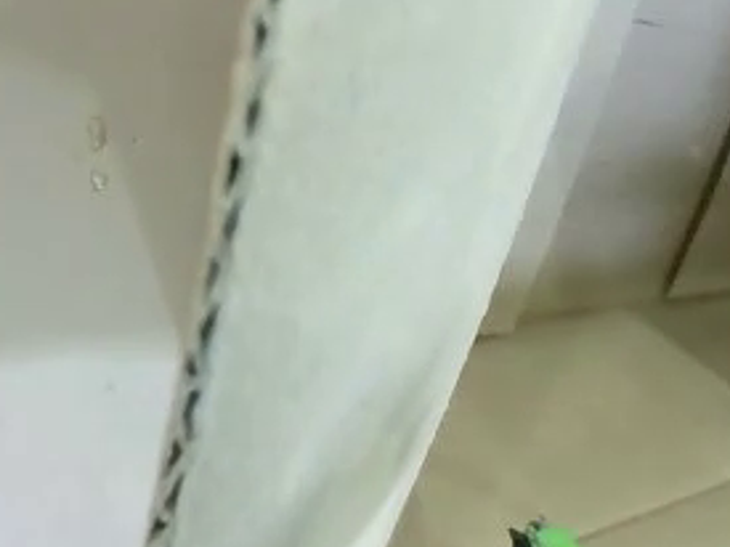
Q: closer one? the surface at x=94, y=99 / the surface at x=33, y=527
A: the surface at x=94, y=99
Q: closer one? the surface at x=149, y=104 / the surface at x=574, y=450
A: the surface at x=149, y=104
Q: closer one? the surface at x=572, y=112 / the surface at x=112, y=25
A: the surface at x=112, y=25
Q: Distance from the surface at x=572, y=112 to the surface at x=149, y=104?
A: about 15.3 centimetres
